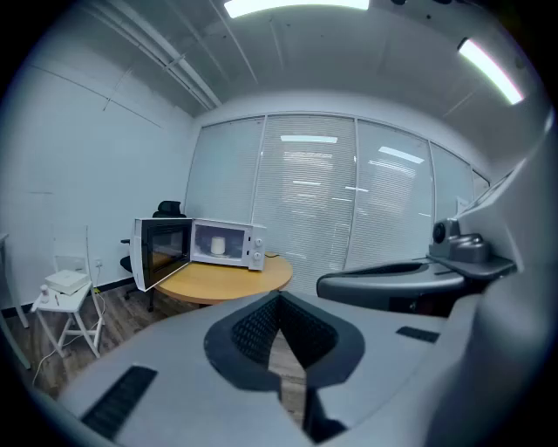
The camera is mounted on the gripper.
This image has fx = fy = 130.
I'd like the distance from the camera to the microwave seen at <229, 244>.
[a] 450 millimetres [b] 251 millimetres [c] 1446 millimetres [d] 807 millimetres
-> d
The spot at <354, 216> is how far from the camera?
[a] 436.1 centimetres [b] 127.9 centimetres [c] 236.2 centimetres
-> b
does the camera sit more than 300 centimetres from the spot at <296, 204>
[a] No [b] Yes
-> a
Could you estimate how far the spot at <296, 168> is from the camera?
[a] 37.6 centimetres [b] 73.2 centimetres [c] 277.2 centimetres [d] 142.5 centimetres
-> d
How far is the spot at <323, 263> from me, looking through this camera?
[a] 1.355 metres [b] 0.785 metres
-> a
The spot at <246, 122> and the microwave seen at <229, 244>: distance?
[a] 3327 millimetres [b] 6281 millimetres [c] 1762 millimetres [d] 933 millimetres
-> c
